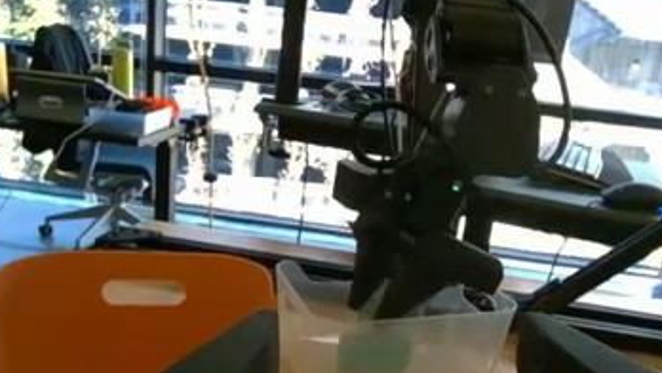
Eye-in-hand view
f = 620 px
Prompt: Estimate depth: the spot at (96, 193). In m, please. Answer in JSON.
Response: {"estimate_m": 3.00}

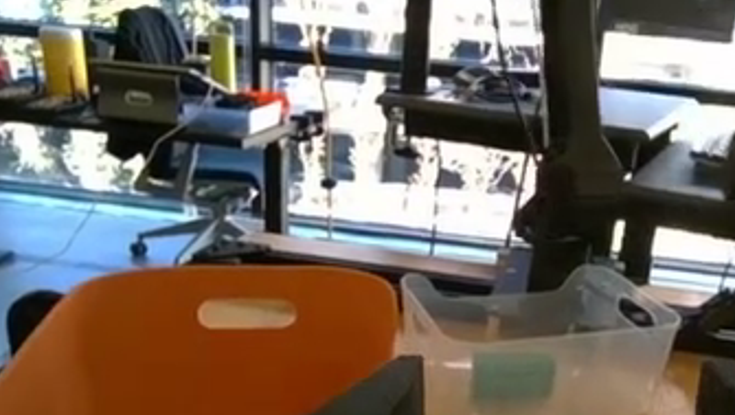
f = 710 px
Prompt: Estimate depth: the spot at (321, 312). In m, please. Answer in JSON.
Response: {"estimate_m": 0.48}

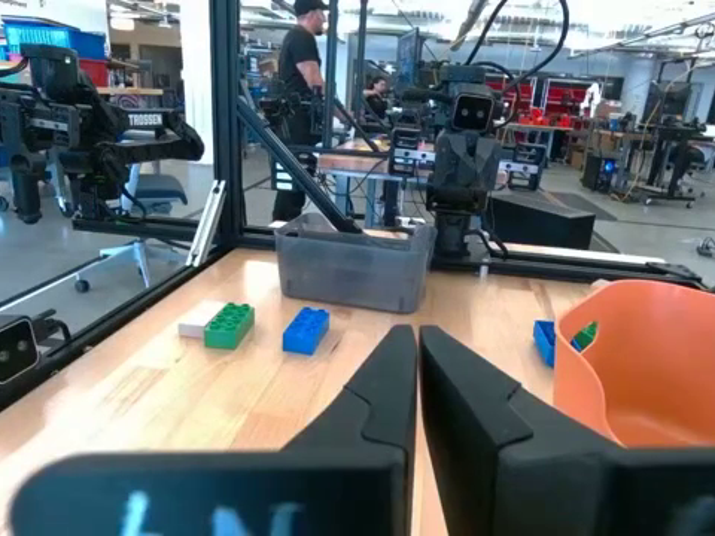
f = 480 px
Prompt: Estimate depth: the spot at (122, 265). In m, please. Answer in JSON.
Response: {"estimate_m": 2.88}

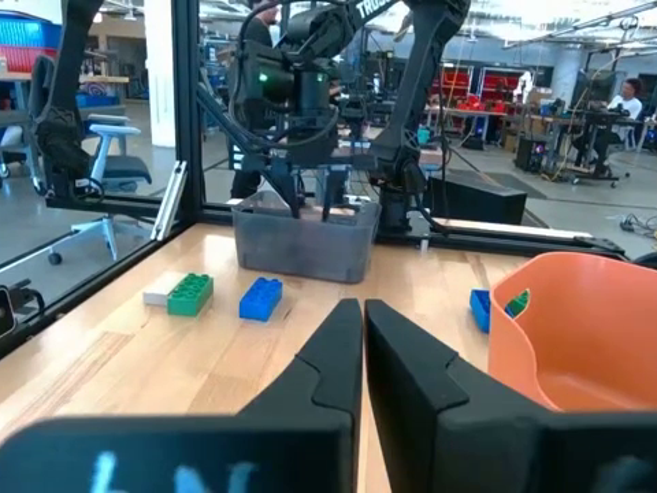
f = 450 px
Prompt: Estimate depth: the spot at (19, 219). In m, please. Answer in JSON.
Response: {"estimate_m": 3.06}

